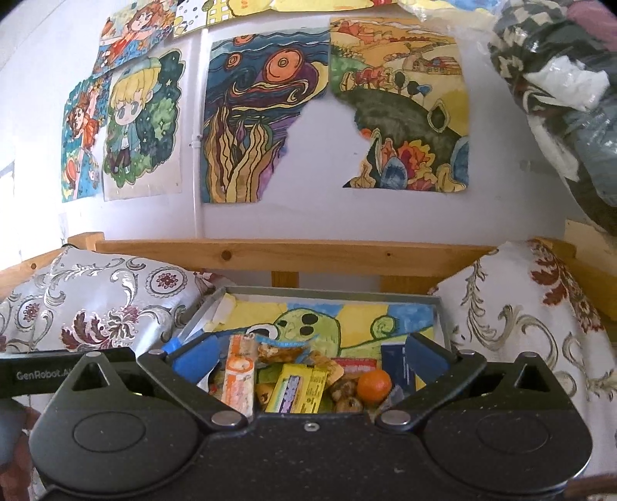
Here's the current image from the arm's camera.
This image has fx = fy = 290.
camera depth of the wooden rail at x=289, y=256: 19 in
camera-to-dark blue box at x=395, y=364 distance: 13 in
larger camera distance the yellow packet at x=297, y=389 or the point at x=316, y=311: the point at x=316, y=311
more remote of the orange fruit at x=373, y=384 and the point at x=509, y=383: the orange fruit at x=373, y=384
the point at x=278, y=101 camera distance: 19 in
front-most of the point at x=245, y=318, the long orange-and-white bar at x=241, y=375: the long orange-and-white bar at x=241, y=375
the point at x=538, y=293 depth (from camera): 10 in
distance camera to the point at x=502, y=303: 12 in
